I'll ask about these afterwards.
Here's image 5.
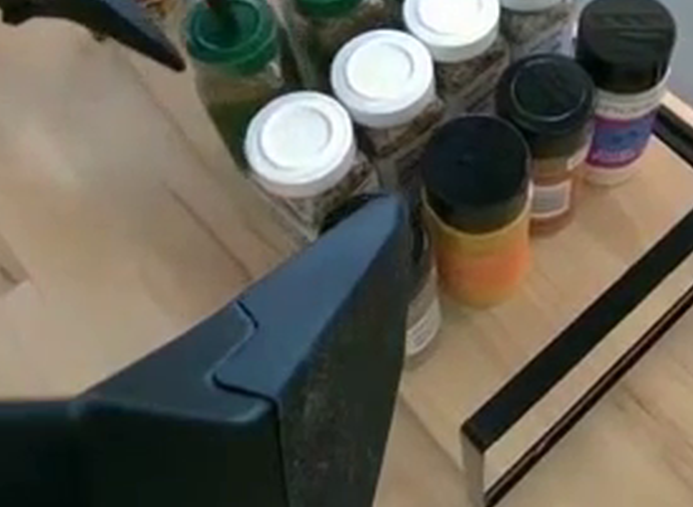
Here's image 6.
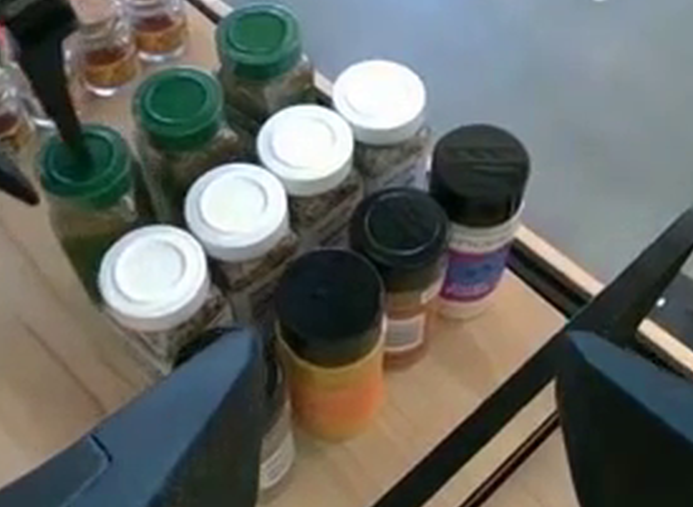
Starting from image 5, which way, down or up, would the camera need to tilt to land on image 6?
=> up
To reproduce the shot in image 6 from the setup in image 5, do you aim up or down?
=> up
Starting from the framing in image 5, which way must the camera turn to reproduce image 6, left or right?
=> right
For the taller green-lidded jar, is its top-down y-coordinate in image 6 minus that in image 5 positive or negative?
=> positive
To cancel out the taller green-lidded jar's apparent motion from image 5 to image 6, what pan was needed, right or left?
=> left
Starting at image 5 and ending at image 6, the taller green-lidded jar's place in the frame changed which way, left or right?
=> left
